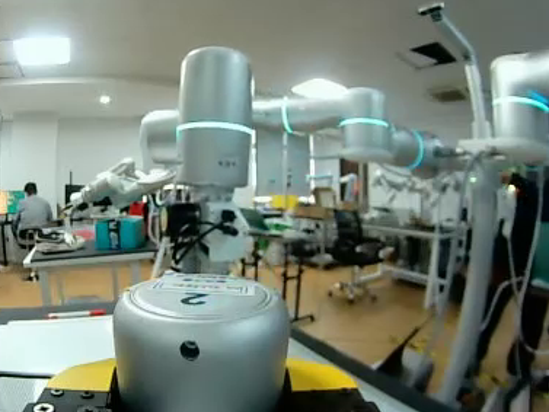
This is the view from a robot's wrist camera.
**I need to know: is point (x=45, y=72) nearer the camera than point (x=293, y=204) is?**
yes

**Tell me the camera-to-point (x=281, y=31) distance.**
about 2.70 m

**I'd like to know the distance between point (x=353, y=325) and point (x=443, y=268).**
about 1.45 m

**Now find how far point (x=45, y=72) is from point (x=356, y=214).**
about 4.11 m

